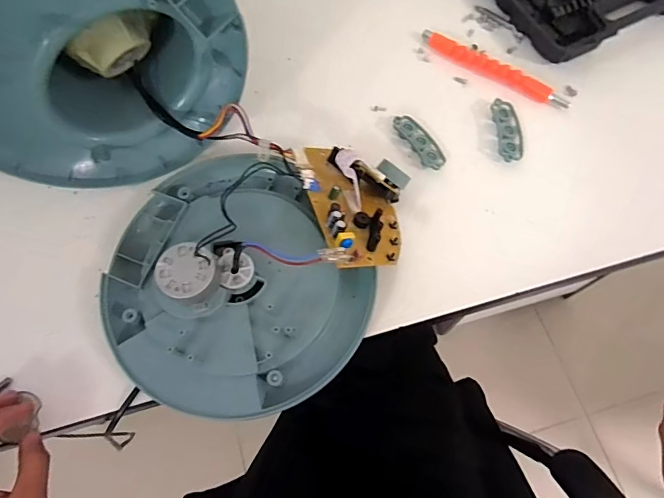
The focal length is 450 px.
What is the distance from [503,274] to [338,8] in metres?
0.353

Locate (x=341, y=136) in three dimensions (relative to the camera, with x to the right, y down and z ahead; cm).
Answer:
(1.0, -11.7, 48.0)

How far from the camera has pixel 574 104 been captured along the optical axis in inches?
18.71

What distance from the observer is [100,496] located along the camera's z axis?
937mm

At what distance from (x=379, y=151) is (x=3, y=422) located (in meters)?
0.411

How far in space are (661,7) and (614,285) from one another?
73.6 cm

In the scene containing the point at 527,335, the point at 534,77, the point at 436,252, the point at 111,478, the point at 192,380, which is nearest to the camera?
the point at 192,380

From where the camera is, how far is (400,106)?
0.483 meters

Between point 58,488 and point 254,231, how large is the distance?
32.86 inches

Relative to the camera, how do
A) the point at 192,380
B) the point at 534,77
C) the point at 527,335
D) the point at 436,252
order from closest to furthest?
the point at 192,380 < the point at 436,252 < the point at 534,77 < the point at 527,335

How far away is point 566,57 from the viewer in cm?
47.1

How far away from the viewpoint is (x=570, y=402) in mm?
1022

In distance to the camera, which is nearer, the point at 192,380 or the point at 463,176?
the point at 192,380

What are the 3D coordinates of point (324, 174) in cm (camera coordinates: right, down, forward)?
(-0.7, -6.8, 42.2)

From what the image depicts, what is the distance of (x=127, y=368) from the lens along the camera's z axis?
378 millimetres

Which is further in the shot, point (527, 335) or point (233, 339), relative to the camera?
point (527, 335)

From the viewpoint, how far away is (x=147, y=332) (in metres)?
0.384

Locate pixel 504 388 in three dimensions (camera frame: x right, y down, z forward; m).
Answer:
(0.410, 0.332, 1.071)

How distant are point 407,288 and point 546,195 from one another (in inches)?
7.01

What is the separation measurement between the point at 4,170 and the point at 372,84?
0.366m

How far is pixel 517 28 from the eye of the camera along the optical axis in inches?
19.94

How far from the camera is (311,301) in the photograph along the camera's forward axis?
0.389 m

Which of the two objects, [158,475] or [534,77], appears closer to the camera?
[534,77]
